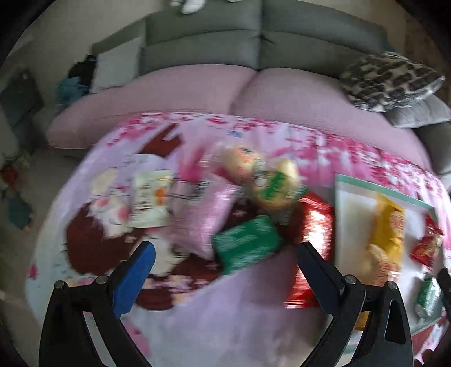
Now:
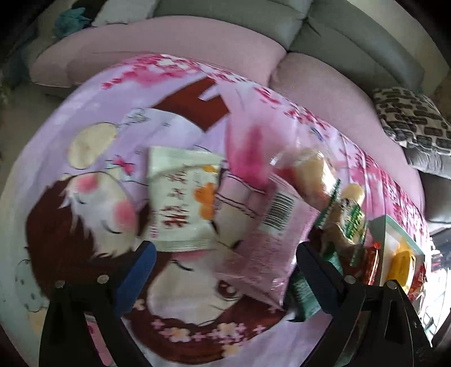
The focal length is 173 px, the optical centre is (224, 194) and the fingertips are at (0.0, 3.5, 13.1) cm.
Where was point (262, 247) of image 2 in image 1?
[185, 213]
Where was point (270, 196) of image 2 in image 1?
[197, 185]
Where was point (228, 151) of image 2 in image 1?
[180, 166]
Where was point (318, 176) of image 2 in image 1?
[234, 162]
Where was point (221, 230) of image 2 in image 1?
[175, 214]
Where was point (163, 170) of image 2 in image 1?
[139, 186]
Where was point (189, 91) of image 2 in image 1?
[159, 137]
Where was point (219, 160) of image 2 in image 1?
[172, 173]
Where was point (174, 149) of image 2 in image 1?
[145, 173]
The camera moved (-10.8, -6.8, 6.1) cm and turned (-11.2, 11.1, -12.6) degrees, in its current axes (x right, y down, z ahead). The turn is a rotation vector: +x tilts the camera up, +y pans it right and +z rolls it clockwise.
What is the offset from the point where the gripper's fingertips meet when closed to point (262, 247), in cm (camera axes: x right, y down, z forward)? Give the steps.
Same point in image 1: (185, 213)
Lens distortion: small
Without the rotation = (185, 213) rotated by (11.2, -11.1, 12.6) degrees = (148, 166)
Disparity in x = 148 - 262 = -114 px
Pixels from centre = 148 - 224 = -76 px
Depth = (focal length * move right - pixels from centre * move ahead) / disparity = (173 * (-10.8) - (-76) * 6.1) / (-114) = (-1868.4 - (-463.6)) / (-114) = -1404.8 / (-114) = 12.3 cm
Right of the camera: about 2.8 cm
Down from the camera: about 4.0 cm
Offset = (right, down, depth) - fingertips = (2.8, 4.0, 12.3) - (0.0, 3.5, 13.1) = (2.8, 0.5, -0.8) cm
Would the fingertips close on that exact spot? maybe
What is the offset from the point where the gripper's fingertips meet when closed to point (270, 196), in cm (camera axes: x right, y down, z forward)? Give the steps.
Same point in image 1: (197, 185)
Lens distortion: small
Without the rotation = (197, 185) rotated by (11.2, -11.1, 12.6) degrees = (167, 139)
Disparity in x = 167 - 270 = -103 px
Pixels from centre = 167 - 224 = -57 px
Depth = (focal length * move right - pixels from centre * move ahead) / disparity = (173 * (-10.8) - (-57) * 6.1) / (-103) = (-1868.4 - (-347.7)) / (-103) = -1520.7 / (-103) = 14.8 cm
Right of the camera = (x - centre x) * depth / focal length = (270 - 224) * 14.8 / 173 = 3.9 cm
Down from the camera = (y - centre y) * depth / focal length = (196 - 194) * 14.8 / 173 = 0.2 cm
Offset = (right, down, depth) - fingertips = (3.9, 0.2, 14.8) - (0.0, 3.5, 13.1) = (3.9, -3.3, 1.7) cm
Would the fingertips close on that exact spot? no
